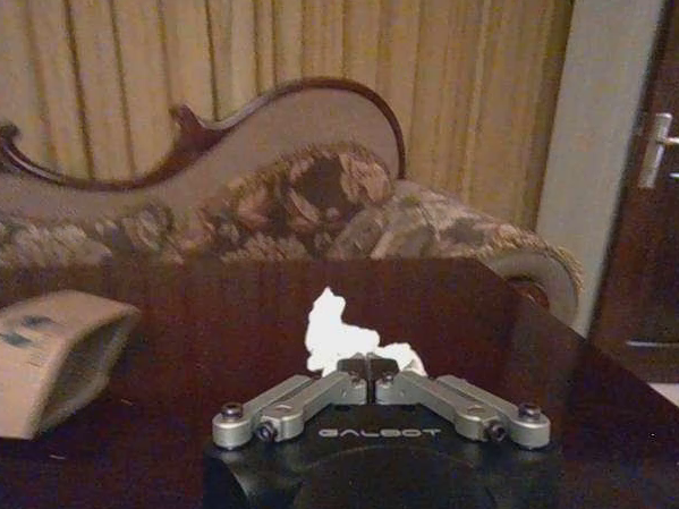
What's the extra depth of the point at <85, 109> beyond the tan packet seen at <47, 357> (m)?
1.70
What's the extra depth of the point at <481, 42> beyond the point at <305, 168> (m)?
0.76
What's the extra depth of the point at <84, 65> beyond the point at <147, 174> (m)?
0.29
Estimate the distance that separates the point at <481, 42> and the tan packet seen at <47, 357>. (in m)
2.35
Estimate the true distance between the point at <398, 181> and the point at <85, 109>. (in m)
1.41
